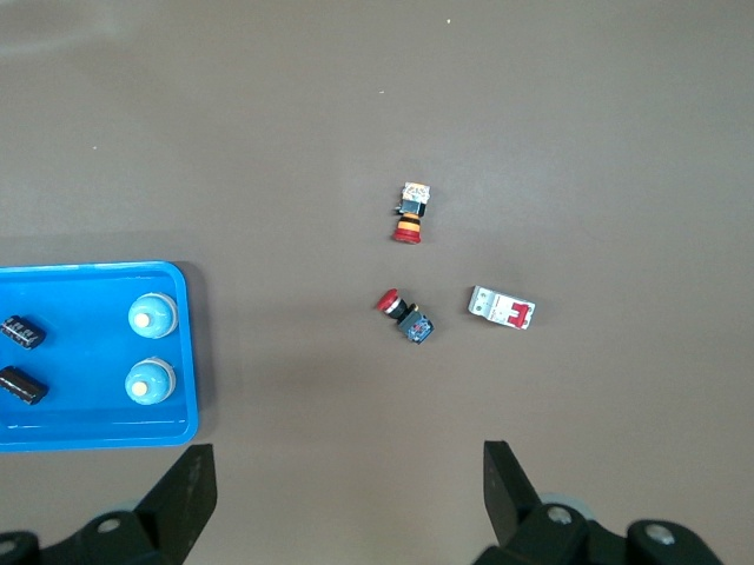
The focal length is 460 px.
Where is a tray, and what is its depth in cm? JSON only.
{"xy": [94, 438], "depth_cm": 65.2}
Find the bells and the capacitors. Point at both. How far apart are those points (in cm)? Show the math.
Bells: at (152, 312), depth ≈ 61.3 cm
Capacitors: at (21, 331), depth ≈ 63.8 cm
Gap in the image plane ≈ 20.1 cm
Depth gap = 63.8 - 61.3 = 2.5 cm
Straight-line distance = √(gap in the image plane² + depth gap²) = √(20.1² + 2.5²) = 20.3 cm
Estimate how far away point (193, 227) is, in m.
0.641
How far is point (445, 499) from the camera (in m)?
0.676
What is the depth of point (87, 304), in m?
0.653
